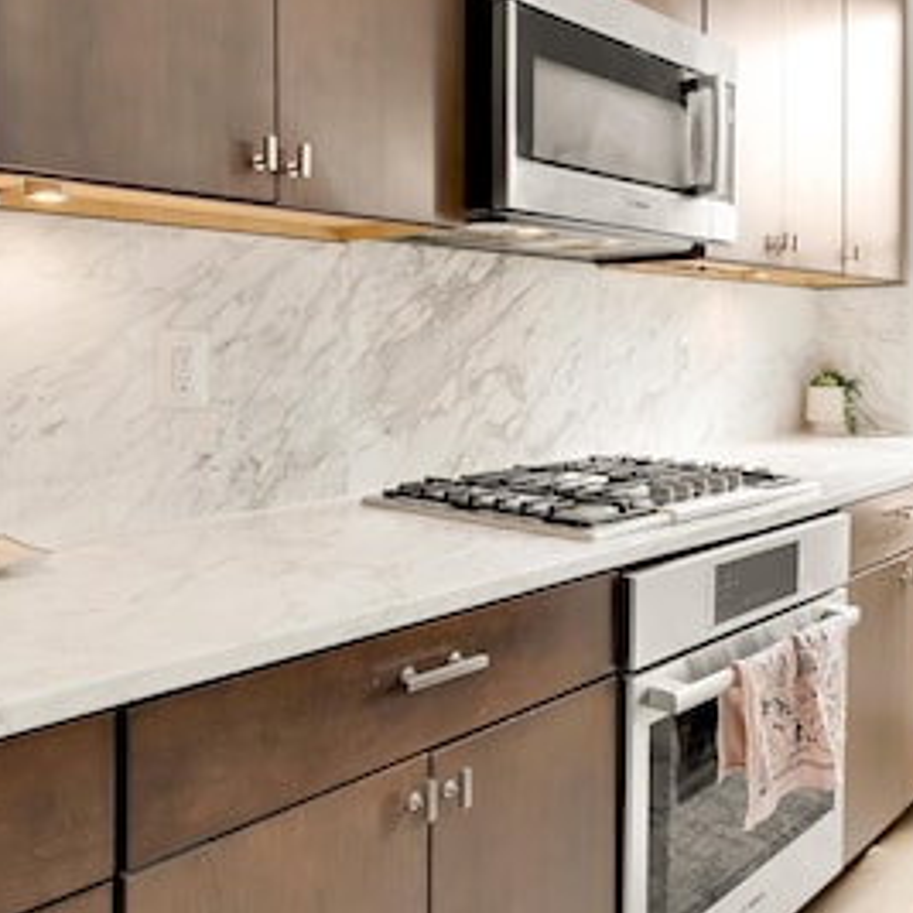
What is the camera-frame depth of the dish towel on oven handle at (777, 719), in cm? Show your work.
Opposite edges: (847, 611), (744, 829)
Physical size across the line of sight ≈ 42.5 cm
Size in pixels = √((847 − 744)² + (829 − 611)²) = 241 px
Focal length ≈ 1070 px
Depth = focal length × physical size / size in pixels = 1070 × 42.5 / 241 = 188.7 cm
